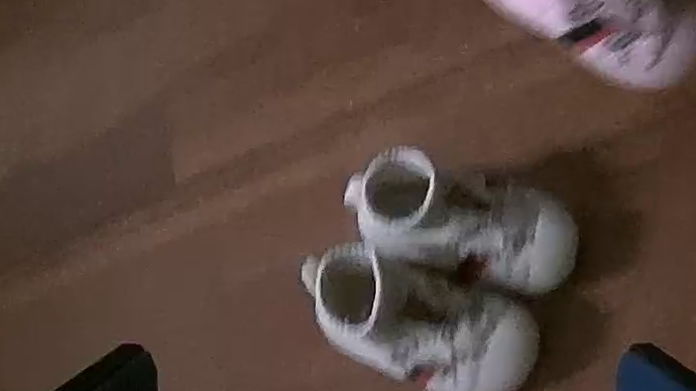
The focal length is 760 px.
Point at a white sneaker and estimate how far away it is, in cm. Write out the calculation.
Pixel: (470, 348)
Edge pixels: (305, 285), (529, 370)
Apparent size = √((529 - 305)² + (370 - 285)²) = 240 px
True size ≈ 13.9 cm
Depth = focal length · true size / apparent size = 760 · 13.9 / 240 = 44.0 cm
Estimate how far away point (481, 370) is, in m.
0.423
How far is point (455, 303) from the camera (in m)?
0.429
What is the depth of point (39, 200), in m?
0.571
